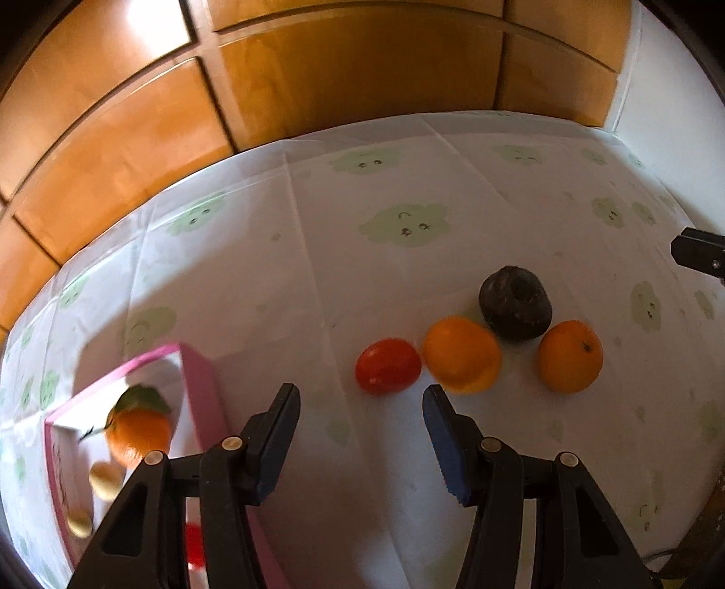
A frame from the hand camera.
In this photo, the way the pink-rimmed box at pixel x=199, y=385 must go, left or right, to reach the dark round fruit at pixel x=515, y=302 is right.
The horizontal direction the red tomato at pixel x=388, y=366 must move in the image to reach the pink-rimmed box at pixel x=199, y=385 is left.
